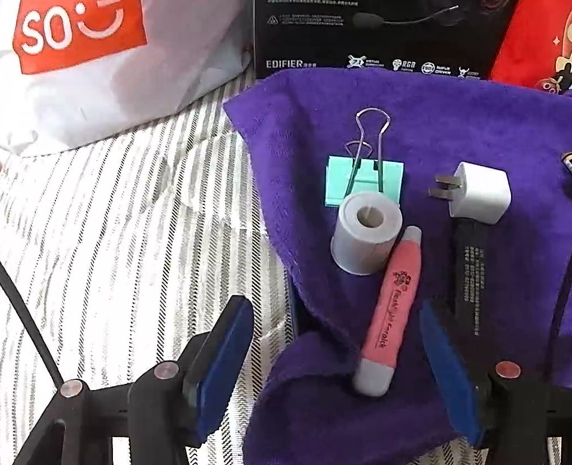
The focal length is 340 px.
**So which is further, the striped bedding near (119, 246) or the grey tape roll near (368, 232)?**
the striped bedding

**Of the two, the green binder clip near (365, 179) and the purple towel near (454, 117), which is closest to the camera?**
the green binder clip

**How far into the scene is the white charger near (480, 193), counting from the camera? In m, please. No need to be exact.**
0.16 meters

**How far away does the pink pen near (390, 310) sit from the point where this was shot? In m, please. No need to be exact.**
0.14 meters

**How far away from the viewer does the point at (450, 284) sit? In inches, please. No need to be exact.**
6 inches

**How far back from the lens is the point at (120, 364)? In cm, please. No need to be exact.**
15 centimeters

